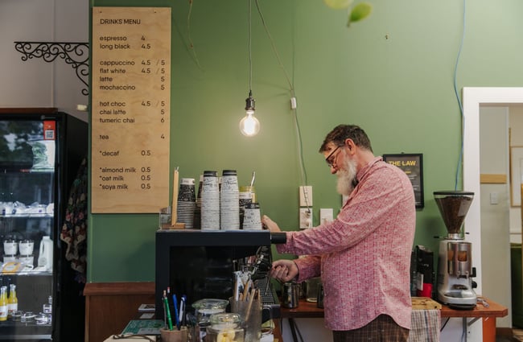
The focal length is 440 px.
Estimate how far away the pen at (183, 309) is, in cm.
171.3
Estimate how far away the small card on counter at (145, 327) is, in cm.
191.4
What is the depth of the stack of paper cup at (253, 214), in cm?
186.5
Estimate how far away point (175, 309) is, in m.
1.678
